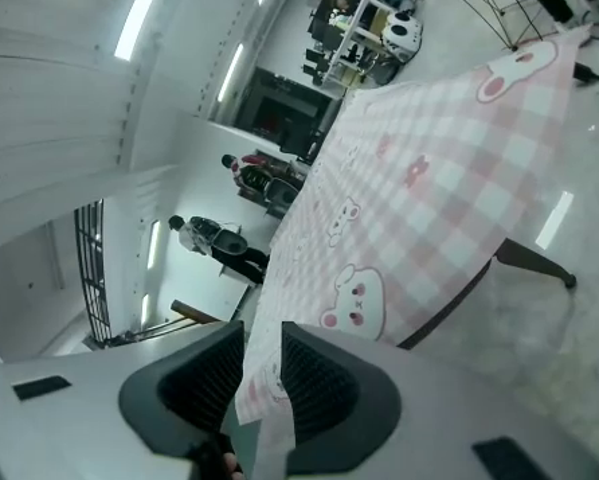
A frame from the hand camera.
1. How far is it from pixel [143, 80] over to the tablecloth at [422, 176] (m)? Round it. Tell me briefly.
The Euclidean distance from pixel [143, 80] to the tablecloth at [422, 176] measures 2.9 metres.
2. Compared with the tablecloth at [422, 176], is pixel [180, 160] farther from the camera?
Yes
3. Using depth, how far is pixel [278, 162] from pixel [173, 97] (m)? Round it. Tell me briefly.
Measured point to point, pixel [278, 162] and pixel [173, 97] are 2.0 metres apart.
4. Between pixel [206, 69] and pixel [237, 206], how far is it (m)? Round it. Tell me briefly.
Pixel [237, 206] and pixel [206, 69] are 2.6 metres apart.
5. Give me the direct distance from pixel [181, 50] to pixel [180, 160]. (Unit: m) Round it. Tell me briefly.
From pixel [181, 50] to pixel [180, 160] it is 1.8 metres.
